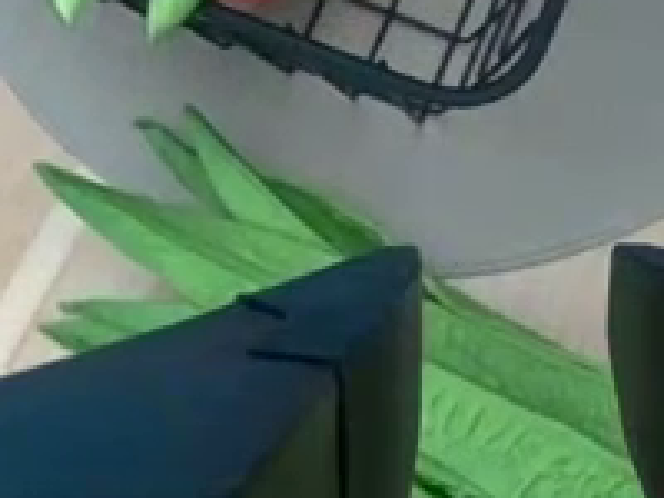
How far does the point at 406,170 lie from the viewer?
38.7 cm

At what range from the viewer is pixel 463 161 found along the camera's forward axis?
38.6 cm

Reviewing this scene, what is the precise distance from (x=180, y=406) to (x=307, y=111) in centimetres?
34.2

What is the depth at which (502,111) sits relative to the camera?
1.272ft

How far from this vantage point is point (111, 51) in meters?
0.403

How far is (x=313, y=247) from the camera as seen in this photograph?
14.00 inches

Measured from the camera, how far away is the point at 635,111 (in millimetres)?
383

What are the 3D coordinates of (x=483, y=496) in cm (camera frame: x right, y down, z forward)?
(4.6, 7.3, 33.0)

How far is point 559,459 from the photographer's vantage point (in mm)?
320

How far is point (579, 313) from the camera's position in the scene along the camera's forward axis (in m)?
0.374

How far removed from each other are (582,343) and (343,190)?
0.100 metres

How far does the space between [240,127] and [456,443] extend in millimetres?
141

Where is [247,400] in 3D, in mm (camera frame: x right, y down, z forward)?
(-4, 8, 58)

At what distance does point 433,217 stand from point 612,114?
0.248 feet

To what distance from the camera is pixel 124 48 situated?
40.3 centimetres

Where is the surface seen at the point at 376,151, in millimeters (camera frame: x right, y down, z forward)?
(17, -36, 389)
